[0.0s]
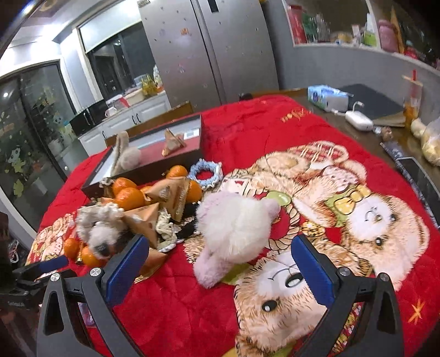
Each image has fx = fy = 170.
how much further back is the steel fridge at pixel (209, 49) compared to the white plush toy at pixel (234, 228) around 31.7 inches
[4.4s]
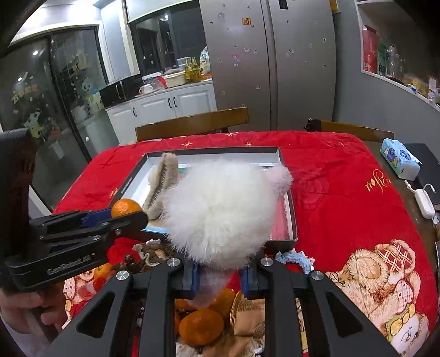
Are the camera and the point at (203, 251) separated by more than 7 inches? nope
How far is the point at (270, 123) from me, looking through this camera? around 45.3 inches
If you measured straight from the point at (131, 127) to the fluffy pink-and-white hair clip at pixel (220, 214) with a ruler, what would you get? around 80.1 inches
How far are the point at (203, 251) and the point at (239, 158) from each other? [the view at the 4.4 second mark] around 11.8 inches
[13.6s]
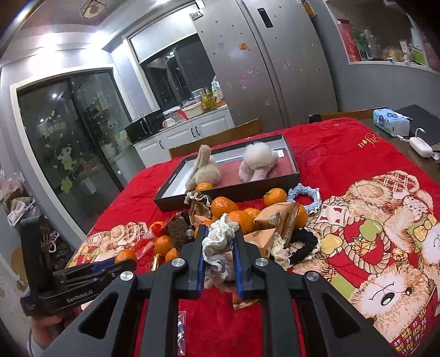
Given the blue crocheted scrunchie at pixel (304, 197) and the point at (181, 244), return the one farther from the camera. the blue crocheted scrunchie at pixel (304, 197)
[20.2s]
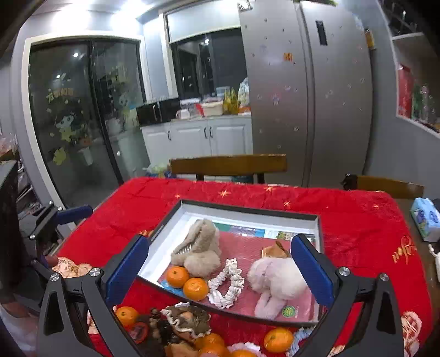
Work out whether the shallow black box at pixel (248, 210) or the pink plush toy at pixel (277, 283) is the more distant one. the shallow black box
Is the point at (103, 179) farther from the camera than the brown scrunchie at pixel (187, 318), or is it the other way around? the point at (103, 179)
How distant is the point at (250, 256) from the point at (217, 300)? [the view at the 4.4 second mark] around 4.4 inches
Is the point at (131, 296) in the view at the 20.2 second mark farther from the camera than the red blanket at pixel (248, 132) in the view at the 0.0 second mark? nope
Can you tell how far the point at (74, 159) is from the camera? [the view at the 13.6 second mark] around 48.6 inches
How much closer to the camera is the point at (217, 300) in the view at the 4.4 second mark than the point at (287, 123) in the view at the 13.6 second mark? 41.6 inches
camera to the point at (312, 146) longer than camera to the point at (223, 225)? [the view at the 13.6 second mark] yep
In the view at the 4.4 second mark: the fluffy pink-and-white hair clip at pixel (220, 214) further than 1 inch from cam yep
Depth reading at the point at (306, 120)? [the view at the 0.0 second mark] around 13.8 inches
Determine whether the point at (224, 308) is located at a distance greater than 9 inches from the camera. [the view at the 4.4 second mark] nope
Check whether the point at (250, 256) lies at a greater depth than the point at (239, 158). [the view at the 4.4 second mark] nope
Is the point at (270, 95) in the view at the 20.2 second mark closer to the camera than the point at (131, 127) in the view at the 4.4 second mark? yep
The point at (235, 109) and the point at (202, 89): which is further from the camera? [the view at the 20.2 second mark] the point at (202, 89)
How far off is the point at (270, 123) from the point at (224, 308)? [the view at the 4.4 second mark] around 48.4 inches
